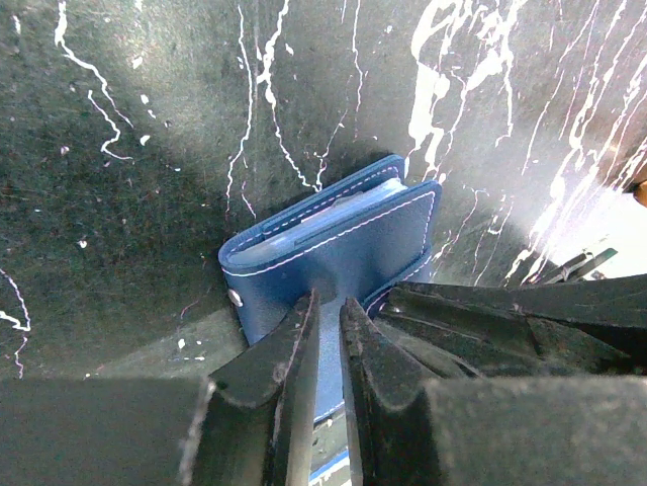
> What depth does the camera see the spot at 181,376 at?
About 154 millimetres
> What distance separates the spot at 545,321 from the camera?
About 120 millimetres
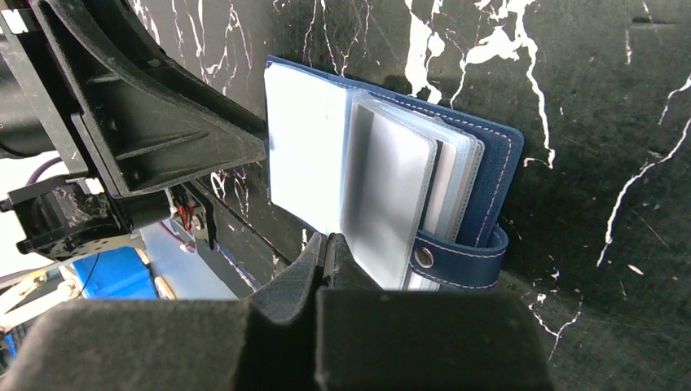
> What depth does the camera see the spot at 61,38 at?
About 156 millimetres
> What distance separates the spot at 51,191 from the camera?
About 348 millimetres
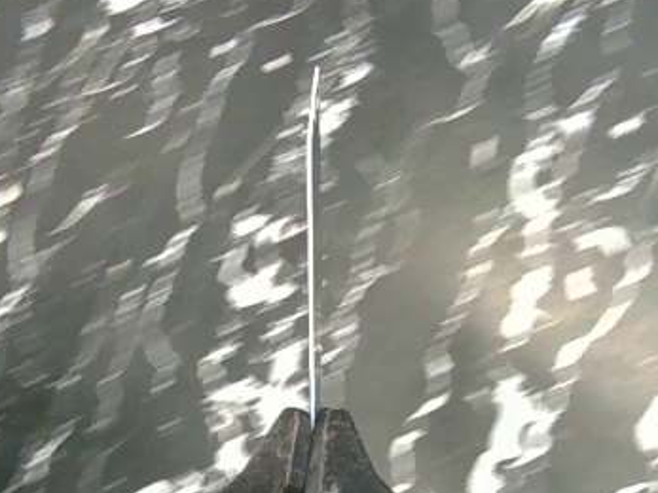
> What depth does the camera see the spot at 374,382 at?
About 354 millimetres
> What distance separates the spot at 493,482 from the camera?
About 337 millimetres
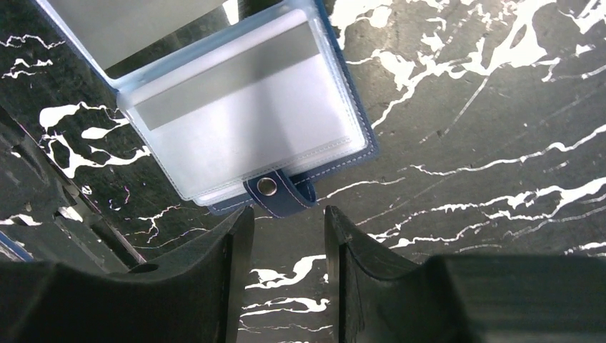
> What depth does the camera see the spot at 48,228 at?
About 205 millimetres
> What distance separates the spot at 186,310 from the camera?
About 63 millimetres
